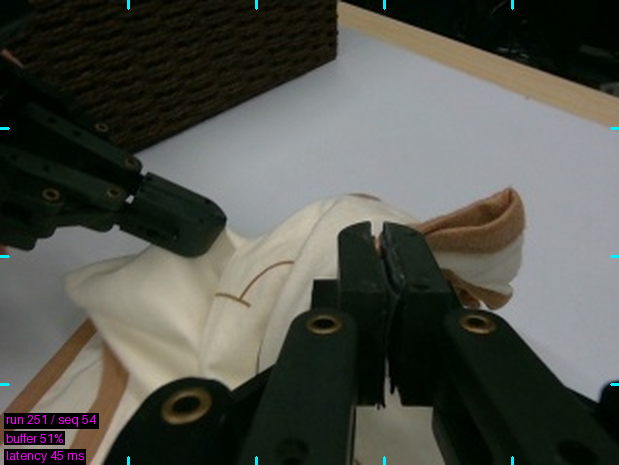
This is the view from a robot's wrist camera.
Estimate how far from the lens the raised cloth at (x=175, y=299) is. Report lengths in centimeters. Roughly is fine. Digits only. 20
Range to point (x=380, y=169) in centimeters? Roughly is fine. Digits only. 31
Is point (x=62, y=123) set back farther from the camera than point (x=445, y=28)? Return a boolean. False
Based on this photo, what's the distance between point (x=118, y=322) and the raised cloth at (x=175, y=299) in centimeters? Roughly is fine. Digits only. 3
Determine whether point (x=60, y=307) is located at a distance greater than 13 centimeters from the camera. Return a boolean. True
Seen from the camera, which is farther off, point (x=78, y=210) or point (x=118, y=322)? point (x=118, y=322)
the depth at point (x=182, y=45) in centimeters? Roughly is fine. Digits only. 32
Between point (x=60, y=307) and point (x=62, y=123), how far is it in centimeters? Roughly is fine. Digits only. 11
